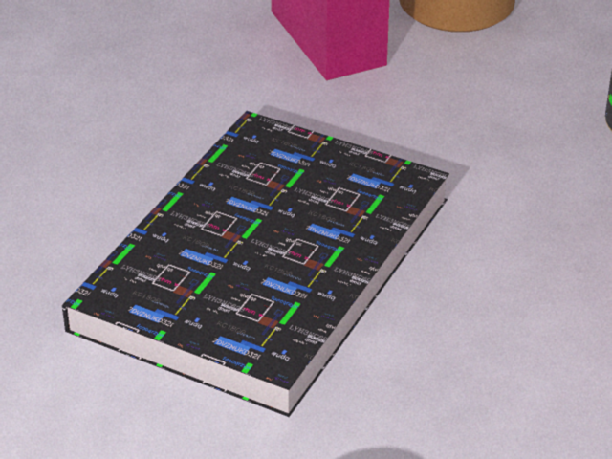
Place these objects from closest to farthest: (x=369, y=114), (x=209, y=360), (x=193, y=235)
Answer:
(x=209, y=360) → (x=193, y=235) → (x=369, y=114)

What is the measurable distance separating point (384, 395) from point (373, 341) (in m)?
0.044

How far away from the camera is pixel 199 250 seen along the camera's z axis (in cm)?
98.2

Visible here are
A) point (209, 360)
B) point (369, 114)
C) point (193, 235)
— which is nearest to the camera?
point (209, 360)

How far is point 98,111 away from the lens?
1.132 m

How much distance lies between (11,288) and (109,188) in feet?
0.364

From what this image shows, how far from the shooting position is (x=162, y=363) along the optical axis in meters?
0.935

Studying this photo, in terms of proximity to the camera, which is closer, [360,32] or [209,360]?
[209,360]

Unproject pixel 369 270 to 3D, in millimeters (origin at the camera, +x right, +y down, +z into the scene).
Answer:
(38, 24, 968)

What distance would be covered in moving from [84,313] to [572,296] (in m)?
0.295

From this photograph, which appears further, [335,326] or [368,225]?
[368,225]

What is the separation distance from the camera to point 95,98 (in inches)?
45.03

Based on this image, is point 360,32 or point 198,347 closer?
point 198,347

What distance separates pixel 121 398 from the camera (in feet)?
3.006

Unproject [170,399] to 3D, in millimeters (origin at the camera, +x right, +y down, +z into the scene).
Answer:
(-77, 97, 916)

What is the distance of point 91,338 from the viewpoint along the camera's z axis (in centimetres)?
95.3

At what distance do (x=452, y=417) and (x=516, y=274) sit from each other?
5.15 inches

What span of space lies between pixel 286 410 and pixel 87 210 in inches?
8.81

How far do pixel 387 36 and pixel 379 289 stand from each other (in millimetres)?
247

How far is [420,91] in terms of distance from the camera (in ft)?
3.778

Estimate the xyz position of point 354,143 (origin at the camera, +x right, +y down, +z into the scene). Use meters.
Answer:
(0.032, -0.057, 1.065)

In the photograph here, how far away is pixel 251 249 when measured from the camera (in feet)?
3.223

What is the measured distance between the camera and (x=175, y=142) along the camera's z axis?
3.620 feet
